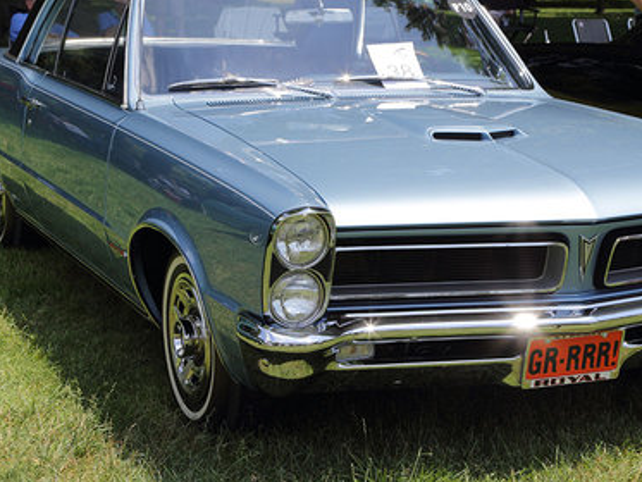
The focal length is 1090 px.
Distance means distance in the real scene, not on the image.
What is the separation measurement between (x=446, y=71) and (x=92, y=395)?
6.54 ft

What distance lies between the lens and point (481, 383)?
128 inches

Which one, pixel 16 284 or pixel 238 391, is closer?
pixel 238 391

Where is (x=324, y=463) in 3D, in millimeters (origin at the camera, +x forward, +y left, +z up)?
(3512, -12, -715)

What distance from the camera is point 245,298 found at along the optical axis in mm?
3129

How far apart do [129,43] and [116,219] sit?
2.36 feet

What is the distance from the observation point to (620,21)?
23.3 metres

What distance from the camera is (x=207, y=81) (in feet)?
13.8

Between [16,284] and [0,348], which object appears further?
[16,284]

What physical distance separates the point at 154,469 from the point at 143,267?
82 centimetres

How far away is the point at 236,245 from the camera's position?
3.15 meters

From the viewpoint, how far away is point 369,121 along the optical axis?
391 cm

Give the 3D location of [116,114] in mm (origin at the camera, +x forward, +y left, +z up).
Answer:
(4134, 767, 475)

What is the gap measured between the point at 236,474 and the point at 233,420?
0.68 ft

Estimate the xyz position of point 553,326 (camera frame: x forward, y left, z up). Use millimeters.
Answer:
(3179, -682, -250)

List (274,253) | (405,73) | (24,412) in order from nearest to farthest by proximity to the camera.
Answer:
(274,253), (24,412), (405,73)

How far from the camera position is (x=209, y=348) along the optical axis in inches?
139

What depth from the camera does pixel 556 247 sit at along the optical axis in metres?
3.23

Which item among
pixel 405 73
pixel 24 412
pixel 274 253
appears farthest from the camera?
pixel 405 73

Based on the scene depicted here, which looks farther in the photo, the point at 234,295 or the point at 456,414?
the point at 456,414

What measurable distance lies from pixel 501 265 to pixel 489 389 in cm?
101

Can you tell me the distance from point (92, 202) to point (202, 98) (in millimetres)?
593

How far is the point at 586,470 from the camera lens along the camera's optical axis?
3482 millimetres
